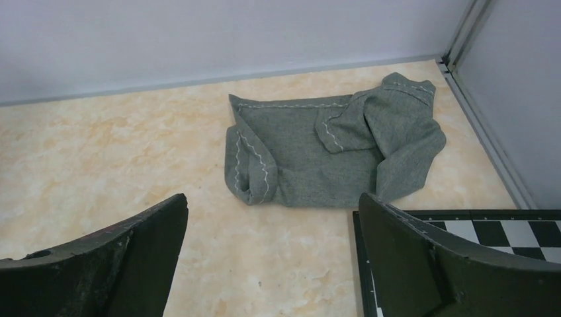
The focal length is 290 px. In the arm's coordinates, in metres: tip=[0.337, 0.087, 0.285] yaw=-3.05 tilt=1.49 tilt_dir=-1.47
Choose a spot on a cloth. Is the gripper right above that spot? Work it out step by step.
Cloth: at (318, 150)
Going straight down, the gripper lands at: (296, 298)
Offset right in the image ≈ 0.045 m
Offset up in the image ≈ 0.228 m
Image right, in the arm's axes = (cos(yaw), sin(yaw)) = (cos(-3.05), sin(-3.05)) = (-0.996, -0.091)
Image up, in the arm's axes = (-sin(yaw), cos(yaw)) = (0.091, -0.996)
Move = offset right × image right + offset up × image up = 0.045 × (-0.996, -0.091) + 0.228 × (0.091, -0.996) = (-0.024, -0.231) m
Goal = tip + move = (0.337, 0.087) + (-0.024, -0.231) = (0.313, -0.144) m
Length of the move = √((-0.024)² + (-0.231)²) = 0.232 m
Lined up (within 0.02 m)? 0.232 ≥ 0.02, so no
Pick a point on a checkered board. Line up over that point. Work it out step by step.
Checkered board: at (520, 232)
Going straight down, the gripper lands at: (296, 298)
Offset right in the image ≈ 0.299 m
Offset up in the image ≈ 0.069 m
Image right, in the arm's axes = (cos(yaw), sin(yaw)) = (cos(-3.05), sin(-3.05)) = (-0.996, -0.091)
Image up, in the arm's axes = (-sin(yaw), cos(yaw)) = (0.091, -0.996)
Move = offset right × image right + offset up × image up = 0.299 × (-0.996, -0.091) + 0.069 × (0.091, -0.996) = (-0.292, -0.096) m
Goal = tip + move = (0.337, 0.087) + (-0.292, -0.096) = (0.045, -0.009) m
Length of the move = √((-0.292)² + (-0.096)²) = 0.307 m
Lined up before the move (within 0.02 m)? 0.307 ≥ 0.02, so no
